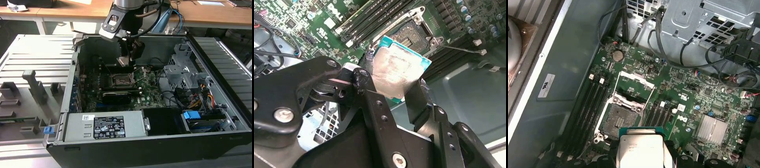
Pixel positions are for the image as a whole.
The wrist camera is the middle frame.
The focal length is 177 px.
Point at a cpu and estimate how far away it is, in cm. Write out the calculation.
Pixel: (397, 70)
Endpoints: (373, 58), (413, 81)
Span in pixels = sqrt((413 - 373)^2 + (81 - 58)^2) = 46 px
Actual span ≈ 3.8 cm
Distance from the camera = focal length * actual span / span in pixels = 177 * 3.8 / 46 = 14.6 cm
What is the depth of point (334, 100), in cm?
10.6
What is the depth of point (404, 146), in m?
0.070
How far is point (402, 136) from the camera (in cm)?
8.5
